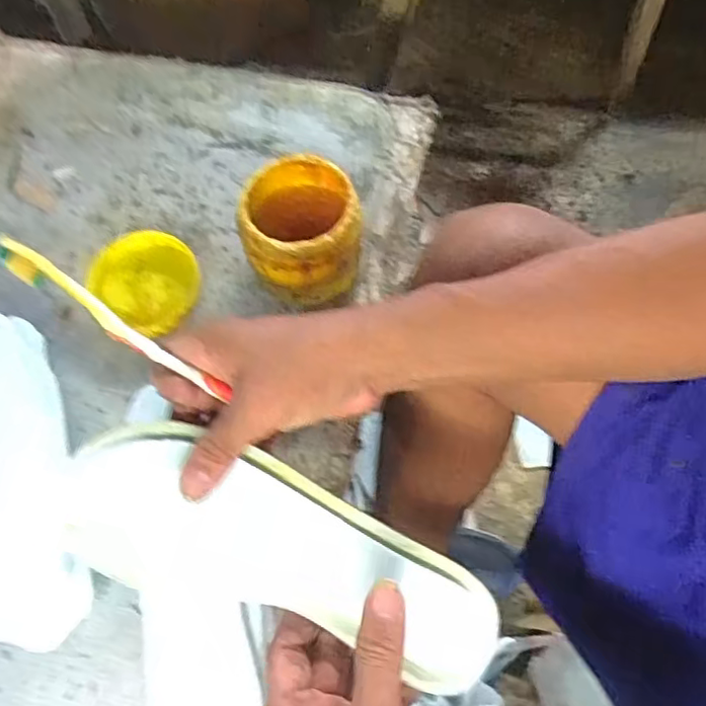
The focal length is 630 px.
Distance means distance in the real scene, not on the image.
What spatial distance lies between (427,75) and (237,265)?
0.94m

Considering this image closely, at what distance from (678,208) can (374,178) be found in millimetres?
782

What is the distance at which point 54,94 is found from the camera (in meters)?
0.64

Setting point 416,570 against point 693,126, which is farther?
point 693,126

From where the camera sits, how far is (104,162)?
59.8cm

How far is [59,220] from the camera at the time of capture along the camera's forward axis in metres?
0.58

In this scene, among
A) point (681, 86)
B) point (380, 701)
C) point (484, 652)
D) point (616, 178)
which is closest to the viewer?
point (380, 701)

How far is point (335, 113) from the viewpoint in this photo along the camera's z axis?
0.62 meters

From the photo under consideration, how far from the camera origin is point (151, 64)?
2.089 ft

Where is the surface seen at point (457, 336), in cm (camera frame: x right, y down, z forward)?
(5.8, -0.9, 34.6)

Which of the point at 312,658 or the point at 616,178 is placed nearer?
the point at 312,658

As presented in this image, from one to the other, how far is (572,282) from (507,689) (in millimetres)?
701

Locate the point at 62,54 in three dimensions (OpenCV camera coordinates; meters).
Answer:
(-0.308, -0.317, 0.666)

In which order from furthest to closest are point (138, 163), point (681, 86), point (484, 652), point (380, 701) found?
point (681, 86) > point (138, 163) > point (484, 652) > point (380, 701)

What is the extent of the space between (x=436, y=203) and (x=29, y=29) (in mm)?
929

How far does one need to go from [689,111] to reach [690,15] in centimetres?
23.8

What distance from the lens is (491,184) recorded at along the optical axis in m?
1.16

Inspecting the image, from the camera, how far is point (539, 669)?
85.1 cm

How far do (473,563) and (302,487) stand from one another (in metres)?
0.59

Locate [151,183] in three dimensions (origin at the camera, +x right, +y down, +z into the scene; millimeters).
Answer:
(-190, -159, 590)

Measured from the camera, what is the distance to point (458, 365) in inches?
13.96

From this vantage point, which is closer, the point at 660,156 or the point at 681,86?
the point at 660,156

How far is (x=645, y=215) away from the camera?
110.0 centimetres
